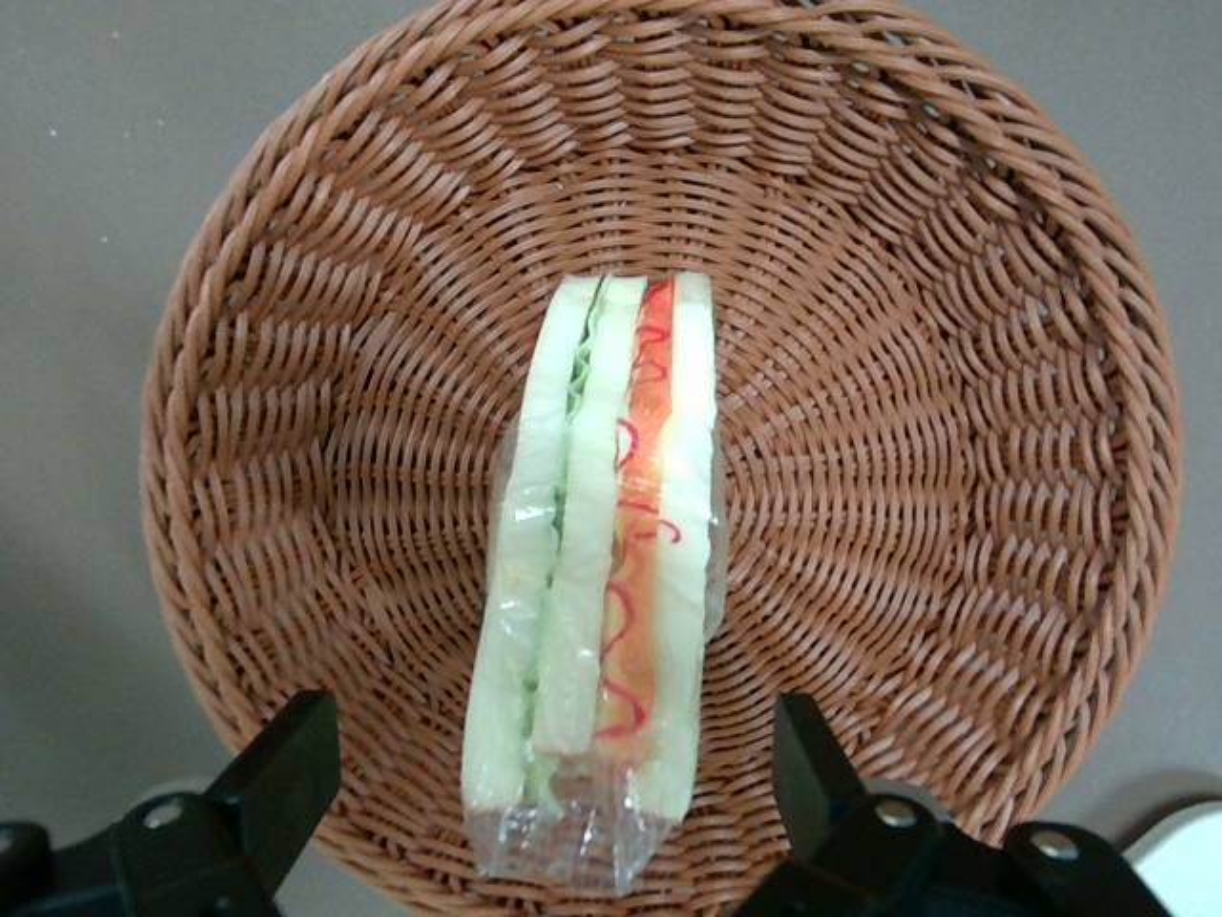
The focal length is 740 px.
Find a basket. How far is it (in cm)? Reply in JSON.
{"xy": [917, 289], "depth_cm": 24.2}
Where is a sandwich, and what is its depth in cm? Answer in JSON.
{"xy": [602, 572], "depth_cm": 16.5}
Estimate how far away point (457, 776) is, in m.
0.258
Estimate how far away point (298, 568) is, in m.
0.246
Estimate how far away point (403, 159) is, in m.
0.213
